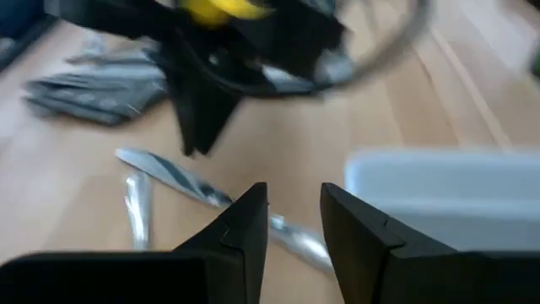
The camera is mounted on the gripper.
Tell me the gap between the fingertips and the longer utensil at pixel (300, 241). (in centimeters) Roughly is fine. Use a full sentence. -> The separation between the fingertips and the longer utensil at pixel (300, 241) measures 10 cm.
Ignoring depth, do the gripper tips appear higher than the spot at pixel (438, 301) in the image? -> Yes.
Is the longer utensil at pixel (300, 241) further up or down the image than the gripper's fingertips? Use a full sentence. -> In the image, the longer utensil at pixel (300, 241) appears further down.
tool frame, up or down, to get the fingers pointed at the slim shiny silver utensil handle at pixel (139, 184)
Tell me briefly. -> Shift down.
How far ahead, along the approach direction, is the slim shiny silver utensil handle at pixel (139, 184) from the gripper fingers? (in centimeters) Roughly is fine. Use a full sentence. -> The fingertips would come level with the slim shiny silver utensil handle at pixel (139, 184) after a forward move of 11 cm.
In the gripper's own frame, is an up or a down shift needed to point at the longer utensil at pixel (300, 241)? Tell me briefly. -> It's down.
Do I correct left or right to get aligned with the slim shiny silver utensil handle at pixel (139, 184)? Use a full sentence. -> From the hand's current position, the slim shiny silver utensil handle at pixel (139, 184) is to the left.
